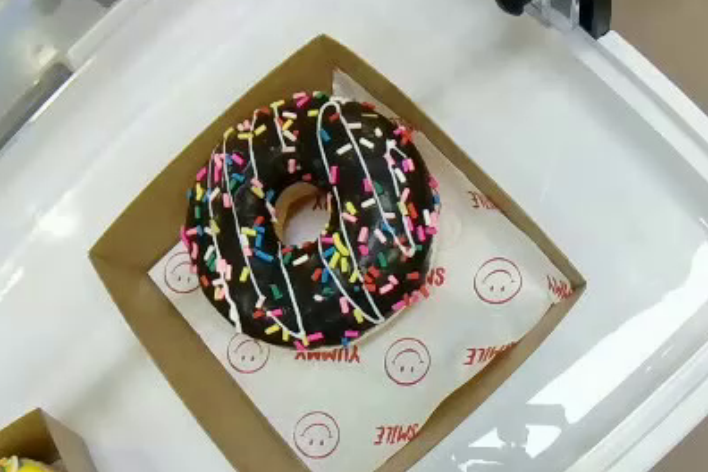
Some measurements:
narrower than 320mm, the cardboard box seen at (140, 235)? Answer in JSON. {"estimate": true}
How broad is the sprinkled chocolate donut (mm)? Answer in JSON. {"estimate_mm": 88}
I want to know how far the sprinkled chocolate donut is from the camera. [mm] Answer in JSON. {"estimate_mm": 214}
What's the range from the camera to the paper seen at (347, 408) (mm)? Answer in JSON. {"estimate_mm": 245}
